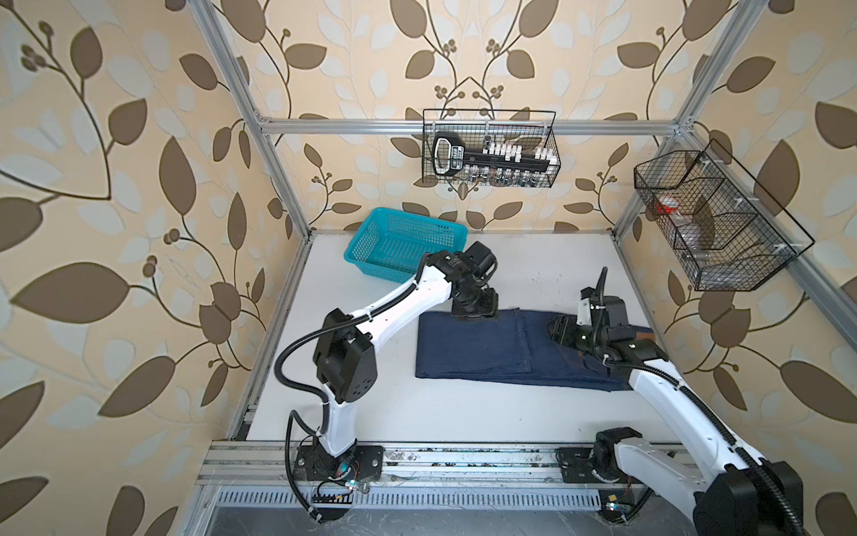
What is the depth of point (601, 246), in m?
1.213
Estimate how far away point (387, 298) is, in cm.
53.3
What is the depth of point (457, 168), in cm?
88.7
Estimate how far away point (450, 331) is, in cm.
95.3
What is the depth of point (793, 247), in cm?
62.0
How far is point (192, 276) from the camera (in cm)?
71.9
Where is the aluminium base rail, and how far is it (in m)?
(236, 476), 0.739 m
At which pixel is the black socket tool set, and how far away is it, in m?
(490, 162), 0.860 m
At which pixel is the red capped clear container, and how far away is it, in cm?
(669, 204), 82.3 cm
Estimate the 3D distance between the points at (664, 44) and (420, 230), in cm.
82.2
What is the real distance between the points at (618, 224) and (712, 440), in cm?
92.8
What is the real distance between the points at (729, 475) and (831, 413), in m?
0.397
